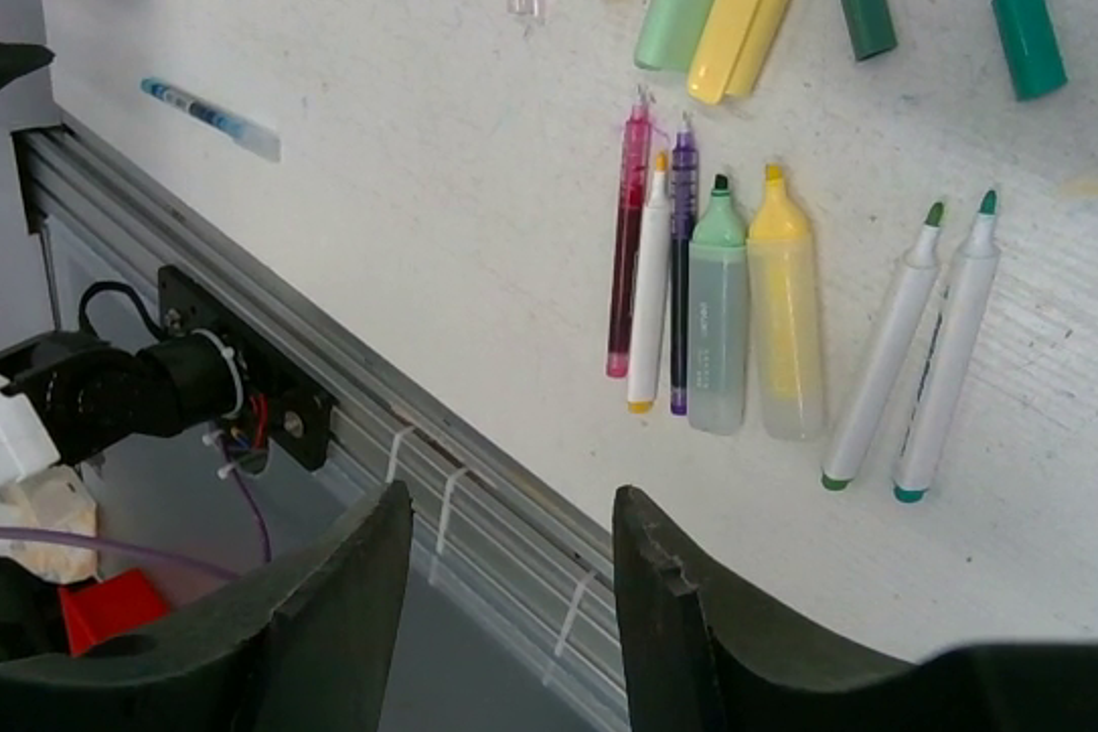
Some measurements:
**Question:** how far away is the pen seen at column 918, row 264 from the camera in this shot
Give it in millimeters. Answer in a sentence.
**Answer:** The pen seen at column 918, row 264 has a depth from the camera of 261 mm.

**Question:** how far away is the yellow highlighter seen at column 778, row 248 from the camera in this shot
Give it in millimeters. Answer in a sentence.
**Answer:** The yellow highlighter seen at column 778, row 248 has a depth from the camera of 284 mm.

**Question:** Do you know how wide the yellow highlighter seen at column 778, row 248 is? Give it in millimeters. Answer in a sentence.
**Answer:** The width of the yellow highlighter seen at column 778, row 248 is 22 mm.

